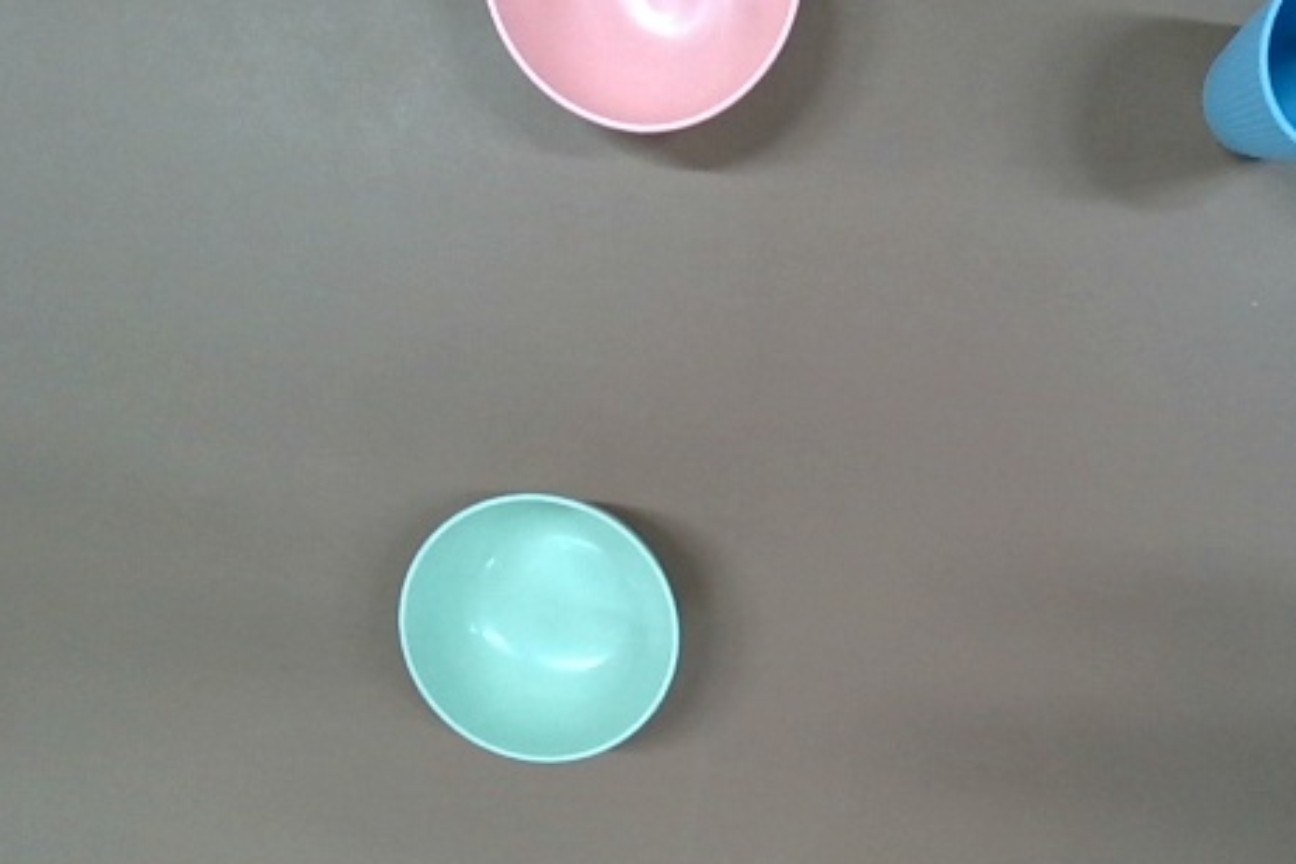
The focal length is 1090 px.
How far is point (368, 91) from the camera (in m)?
0.514
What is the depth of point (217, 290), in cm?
53.8
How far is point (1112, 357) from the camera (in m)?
0.535
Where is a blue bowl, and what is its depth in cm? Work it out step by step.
Pixel: (540, 624)
Edges: (399, 628), (677, 628)
Apparent size = 677 - 399 = 278 px
Real size ≈ 13.5 cm
Depth = focal length * real size / apparent size = 1090 * 13.5 / 278 = 52.9 cm
